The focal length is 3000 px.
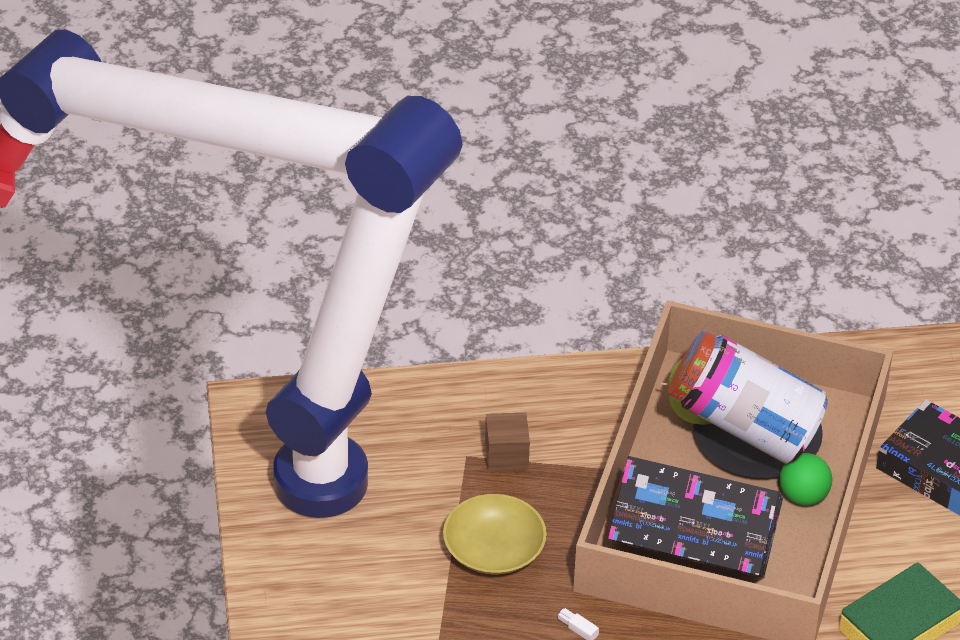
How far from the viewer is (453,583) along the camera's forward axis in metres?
3.18

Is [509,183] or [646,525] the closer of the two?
[646,525]

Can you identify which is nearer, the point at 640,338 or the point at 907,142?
the point at 640,338

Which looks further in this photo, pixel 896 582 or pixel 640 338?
pixel 640 338

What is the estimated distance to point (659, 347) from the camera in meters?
3.36

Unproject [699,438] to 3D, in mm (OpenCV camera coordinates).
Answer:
(243, 131, 3312)

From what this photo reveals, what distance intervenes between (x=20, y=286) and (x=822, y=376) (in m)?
1.76

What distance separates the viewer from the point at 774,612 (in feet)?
10.19

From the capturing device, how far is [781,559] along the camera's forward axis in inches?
126.43

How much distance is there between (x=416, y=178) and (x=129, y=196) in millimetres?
2141

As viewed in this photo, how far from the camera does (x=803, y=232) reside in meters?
4.86

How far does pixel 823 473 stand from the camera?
10.606 feet

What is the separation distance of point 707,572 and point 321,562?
41.6 cm

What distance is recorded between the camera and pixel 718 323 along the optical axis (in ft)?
11.07

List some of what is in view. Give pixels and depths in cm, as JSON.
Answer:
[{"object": "box", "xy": [696, 516], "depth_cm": 314.9}, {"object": "plug", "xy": [579, 624], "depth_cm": 313.0}]

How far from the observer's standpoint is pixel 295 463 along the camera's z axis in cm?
323.3

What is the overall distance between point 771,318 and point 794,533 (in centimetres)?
150.6

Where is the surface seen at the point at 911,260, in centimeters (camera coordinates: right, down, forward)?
(69.4, -9.6, 481.9)
